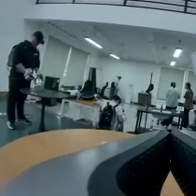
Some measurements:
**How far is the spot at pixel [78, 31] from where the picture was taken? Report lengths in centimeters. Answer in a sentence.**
The estimated depth of the spot at pixel [78, 31] from the camera is 455.3 centimeters.

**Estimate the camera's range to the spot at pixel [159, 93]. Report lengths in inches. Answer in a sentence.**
Along the camera's viewing axis, the spot at pixel [159, 93] is 238.9 inches out.

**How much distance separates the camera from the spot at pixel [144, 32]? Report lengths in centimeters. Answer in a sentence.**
The camera sees the spot at pixel [144, 32] at a depth of 316.4 centimeters.

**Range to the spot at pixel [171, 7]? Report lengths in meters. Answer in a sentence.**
From where the picture was taken, the spot at pixel [171, 7] is about 2.427 meters away.

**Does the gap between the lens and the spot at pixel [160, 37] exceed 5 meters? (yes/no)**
No

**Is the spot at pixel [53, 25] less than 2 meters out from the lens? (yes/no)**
No

